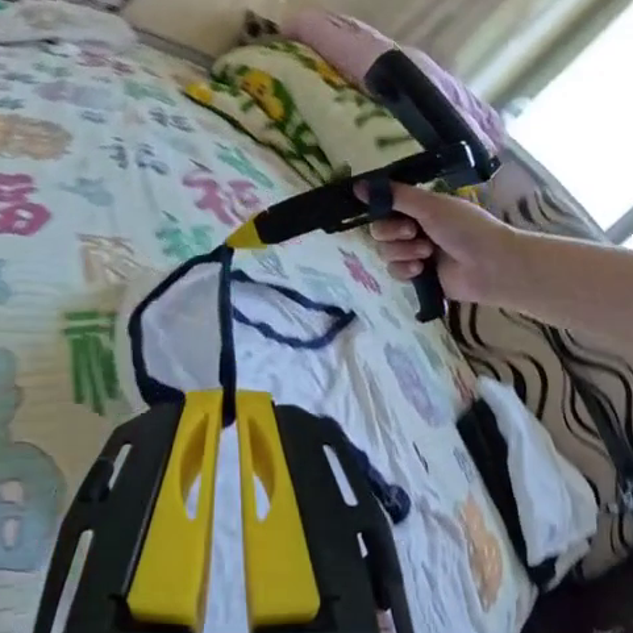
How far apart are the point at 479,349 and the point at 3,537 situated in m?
0.985

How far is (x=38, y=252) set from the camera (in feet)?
0.884

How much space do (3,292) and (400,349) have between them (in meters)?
0.577

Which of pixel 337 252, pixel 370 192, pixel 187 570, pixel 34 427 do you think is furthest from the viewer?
pixel 337 252

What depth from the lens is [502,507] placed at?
55.7 cm

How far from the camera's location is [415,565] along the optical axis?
328 mm

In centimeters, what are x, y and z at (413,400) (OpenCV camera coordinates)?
(15.1, 12.2, 55.1)

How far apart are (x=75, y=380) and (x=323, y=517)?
0.229m

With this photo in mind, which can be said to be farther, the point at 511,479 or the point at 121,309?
the point at 511,479

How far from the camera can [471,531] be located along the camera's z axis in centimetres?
45.0

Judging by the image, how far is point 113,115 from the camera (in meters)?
0.556

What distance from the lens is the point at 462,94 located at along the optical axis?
3.217 ft

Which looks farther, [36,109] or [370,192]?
[36,109]

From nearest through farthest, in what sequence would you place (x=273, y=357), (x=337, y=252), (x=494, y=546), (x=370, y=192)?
1. (x=370, y=192)
2. (x=273, y=357)
3. (x=494, y=546)
4. (x=337, y=252)

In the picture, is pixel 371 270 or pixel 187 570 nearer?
pixel 187 570

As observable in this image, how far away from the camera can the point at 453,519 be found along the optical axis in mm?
433

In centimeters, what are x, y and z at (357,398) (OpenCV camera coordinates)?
(5.1, 9.6, 44.2)

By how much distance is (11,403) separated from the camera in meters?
0.179

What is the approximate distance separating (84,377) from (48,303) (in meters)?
0.076

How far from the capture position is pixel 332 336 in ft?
1.597

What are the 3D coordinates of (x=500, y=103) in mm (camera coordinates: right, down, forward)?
(798, -897, 1360)

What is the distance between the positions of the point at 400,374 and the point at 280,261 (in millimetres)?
250

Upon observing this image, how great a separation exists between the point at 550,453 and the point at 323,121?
944 mm
